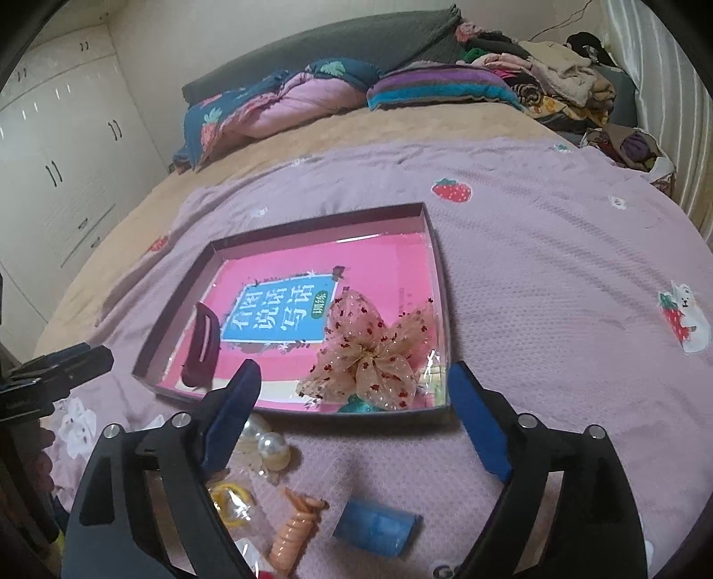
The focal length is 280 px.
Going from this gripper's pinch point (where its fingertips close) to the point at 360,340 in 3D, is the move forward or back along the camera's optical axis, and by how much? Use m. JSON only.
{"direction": "forward", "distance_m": 0.062}

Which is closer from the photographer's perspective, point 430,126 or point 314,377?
point 314,377

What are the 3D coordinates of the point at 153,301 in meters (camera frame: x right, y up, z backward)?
(-0.313, -0.014, -0.344)

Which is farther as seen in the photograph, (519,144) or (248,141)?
(248,141)

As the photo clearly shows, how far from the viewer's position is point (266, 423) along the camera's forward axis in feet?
0.557

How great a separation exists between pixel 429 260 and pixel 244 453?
0.244 metres

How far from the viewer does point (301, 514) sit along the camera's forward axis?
0.423 feet

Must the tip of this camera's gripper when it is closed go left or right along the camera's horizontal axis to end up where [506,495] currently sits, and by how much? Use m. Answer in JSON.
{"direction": "right", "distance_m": 0.036}

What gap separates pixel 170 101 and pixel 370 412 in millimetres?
2870

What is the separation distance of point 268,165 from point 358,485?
76.9cm

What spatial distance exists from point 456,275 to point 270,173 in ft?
1.656

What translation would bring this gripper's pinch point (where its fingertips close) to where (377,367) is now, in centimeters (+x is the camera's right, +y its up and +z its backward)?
(1.4, -1.2, -4.3)

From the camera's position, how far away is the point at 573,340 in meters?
0.165

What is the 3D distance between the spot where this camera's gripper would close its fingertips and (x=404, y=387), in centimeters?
4.6

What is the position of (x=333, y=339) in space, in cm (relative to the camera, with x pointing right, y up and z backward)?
(-1.5, -3.5, -20.1)

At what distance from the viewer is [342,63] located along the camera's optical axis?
89.1 centimetres

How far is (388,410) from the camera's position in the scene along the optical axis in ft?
0.468

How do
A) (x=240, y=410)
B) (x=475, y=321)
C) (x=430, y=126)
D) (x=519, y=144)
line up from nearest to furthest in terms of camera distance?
(x=240, y=410), (x=475, y=321), (x=519, y=144), (x=430, y=126)

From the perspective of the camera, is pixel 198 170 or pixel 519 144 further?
pixel 198 170

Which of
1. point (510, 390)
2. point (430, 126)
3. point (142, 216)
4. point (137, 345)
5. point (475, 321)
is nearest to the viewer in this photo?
point (510, 390)

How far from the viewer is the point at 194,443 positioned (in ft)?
0.203

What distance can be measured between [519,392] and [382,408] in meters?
0.100

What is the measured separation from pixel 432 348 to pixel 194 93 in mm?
2474

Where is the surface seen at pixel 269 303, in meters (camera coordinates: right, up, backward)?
(-0.089, -0.011, -0.280)

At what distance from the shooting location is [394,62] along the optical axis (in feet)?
4.272

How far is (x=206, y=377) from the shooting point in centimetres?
22.6

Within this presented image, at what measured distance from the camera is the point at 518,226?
0.878 feet
